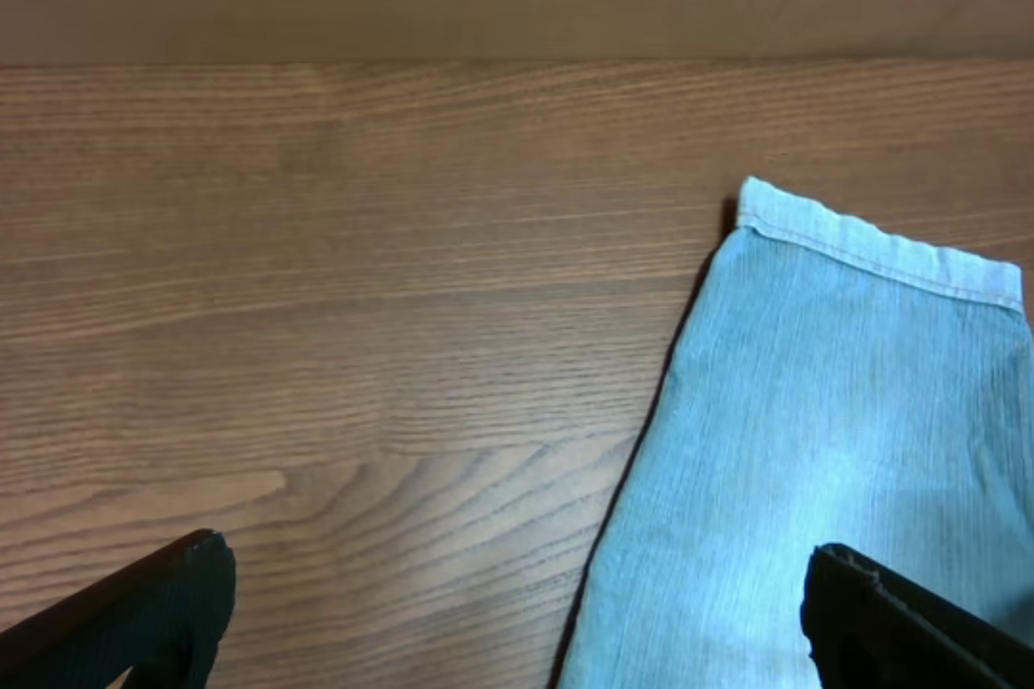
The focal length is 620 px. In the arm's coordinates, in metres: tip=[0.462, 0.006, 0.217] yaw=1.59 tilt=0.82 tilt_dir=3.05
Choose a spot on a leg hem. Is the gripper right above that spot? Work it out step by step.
Leg hem: at (876, 242)
Going straight down, the gripper lands at: (463, 573)
Offset right in the picture ≈ 0.252 m
Offset up in the picture ≈ 0.199 m
Picture right, in the arm's axes = (cos(yaw), sin(yaw)) = (cos(1.59), sin(1.59)) = (-0.019, 1.000)
Picture up, in the arm's axes = (-sin(yaw), cos(yaw)) = (-1.000, -0.019)
Move = offset right · picture right + offset up · picture up = 0.252 · (-0.019, 1.000) + 0.199 · (-1.000, -0.019) = (-0.204, 0.248) m
Goal = tip + move = (0.462, 0.006) + (-0.204, 0.248) = (0.258, 0.254) m
Length of the move = √((-0.204)² + 0.248²) = 0.321 m
Lined up (within 0.02 m)? 0.321 ≥ 0.02, so no
